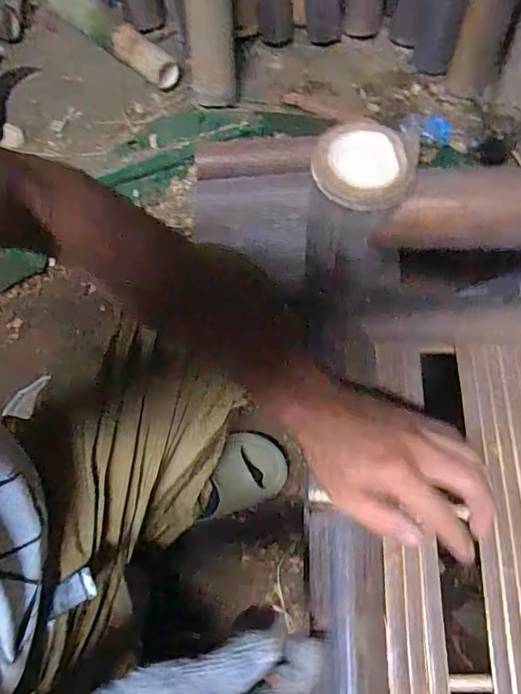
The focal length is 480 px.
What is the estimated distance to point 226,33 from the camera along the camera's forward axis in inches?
38.88

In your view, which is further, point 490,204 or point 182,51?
point 182,51

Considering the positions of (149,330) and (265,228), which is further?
(265,228)

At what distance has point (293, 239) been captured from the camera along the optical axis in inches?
30.88

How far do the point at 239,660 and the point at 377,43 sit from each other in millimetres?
1096

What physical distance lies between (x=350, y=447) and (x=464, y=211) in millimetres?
197

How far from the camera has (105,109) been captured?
0.994 m

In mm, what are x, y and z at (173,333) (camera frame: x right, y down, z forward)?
(-77, -11, 433)

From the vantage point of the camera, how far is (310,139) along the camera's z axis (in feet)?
2.701

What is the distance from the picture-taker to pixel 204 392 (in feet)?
1.484

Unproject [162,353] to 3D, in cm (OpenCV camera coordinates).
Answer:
(-8.8, 0.7, 44.1)

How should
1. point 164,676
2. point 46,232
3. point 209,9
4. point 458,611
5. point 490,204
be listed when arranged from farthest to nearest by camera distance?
point 209,9, point 458,611, point 490,204, point 46,232, point 164,676

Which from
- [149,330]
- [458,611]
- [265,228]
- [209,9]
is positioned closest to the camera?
[149,330]

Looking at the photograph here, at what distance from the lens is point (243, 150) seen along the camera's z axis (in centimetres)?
84.0

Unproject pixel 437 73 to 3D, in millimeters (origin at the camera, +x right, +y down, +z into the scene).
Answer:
(360, -552, 975)

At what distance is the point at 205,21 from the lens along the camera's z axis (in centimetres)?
97.3

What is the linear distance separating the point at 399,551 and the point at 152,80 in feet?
3.102

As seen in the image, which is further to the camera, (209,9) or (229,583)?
(209,9)

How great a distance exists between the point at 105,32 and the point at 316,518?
1.008 metres

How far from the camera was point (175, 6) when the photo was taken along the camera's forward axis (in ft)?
3.198

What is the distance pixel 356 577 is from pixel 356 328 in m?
0.219

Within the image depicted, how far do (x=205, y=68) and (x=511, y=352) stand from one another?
0.897 meters

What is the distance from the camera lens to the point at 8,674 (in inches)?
13.27
